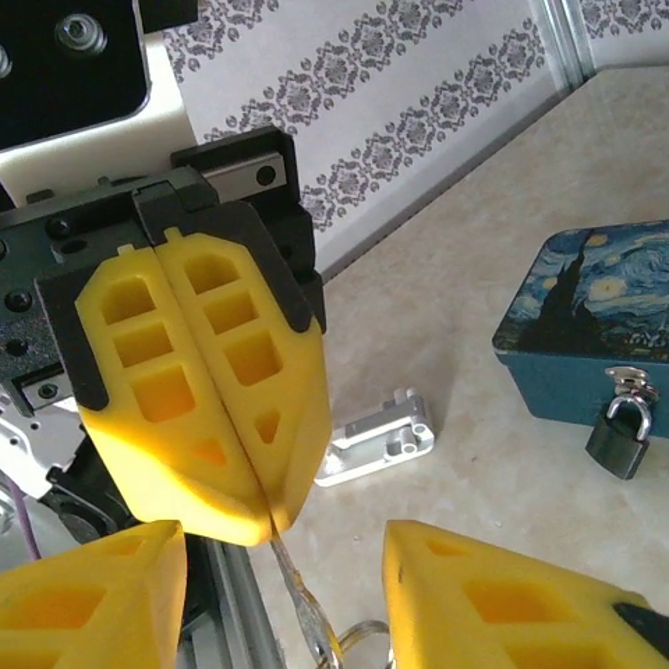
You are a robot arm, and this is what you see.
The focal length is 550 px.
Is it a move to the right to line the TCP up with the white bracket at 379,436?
Yes
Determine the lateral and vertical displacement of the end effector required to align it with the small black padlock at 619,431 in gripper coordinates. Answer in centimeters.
20.5 cm to the right, then 12.0 cm down
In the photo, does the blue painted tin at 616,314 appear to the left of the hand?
No
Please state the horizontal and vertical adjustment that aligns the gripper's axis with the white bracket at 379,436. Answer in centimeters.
8.1 cm to the right, then 19.6 cm down
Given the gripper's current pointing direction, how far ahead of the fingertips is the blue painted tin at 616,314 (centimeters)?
23.8 cm
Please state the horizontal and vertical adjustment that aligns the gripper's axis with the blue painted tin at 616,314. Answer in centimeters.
20.6 cm to the right, then 5.8 cm down
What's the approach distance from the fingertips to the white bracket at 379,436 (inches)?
12.0 in
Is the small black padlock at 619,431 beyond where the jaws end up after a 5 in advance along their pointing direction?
Yes
